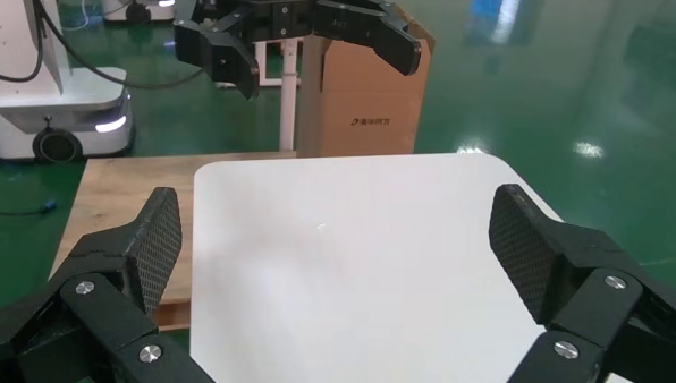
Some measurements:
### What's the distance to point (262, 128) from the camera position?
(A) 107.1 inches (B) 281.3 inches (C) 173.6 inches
(A)

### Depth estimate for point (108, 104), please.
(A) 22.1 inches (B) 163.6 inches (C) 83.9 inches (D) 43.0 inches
(C)

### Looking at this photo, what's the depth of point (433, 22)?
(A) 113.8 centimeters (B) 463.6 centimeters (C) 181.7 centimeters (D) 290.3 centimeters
(B)

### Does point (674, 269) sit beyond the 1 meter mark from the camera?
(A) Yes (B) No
(A)

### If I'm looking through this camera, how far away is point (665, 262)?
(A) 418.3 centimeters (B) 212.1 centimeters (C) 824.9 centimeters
(B)

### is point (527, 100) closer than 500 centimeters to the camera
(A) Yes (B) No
(A)

